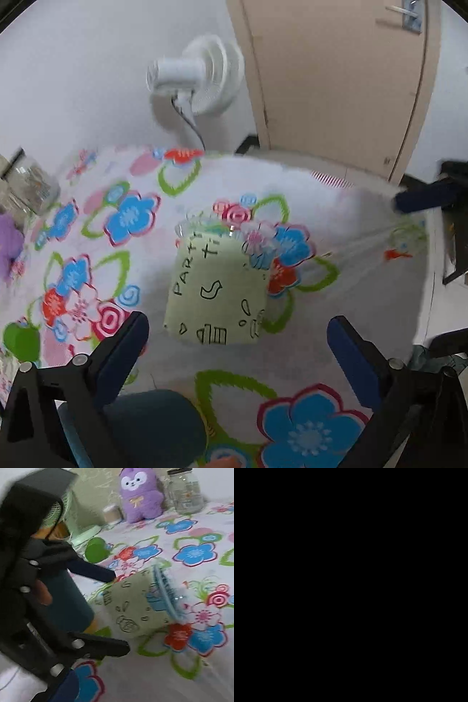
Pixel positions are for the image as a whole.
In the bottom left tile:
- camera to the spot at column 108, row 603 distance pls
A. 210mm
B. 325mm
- A. 210mm
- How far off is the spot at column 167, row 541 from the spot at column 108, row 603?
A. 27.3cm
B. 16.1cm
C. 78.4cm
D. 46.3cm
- A. 27.3cm
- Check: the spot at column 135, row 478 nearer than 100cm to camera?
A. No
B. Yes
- B. Yes
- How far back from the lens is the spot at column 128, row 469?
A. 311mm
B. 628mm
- B. 628mm
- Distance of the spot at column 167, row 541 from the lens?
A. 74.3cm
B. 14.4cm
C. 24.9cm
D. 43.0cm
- D. 43.0cm
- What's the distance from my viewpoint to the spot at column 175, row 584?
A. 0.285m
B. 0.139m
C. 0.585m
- A. 0.285m
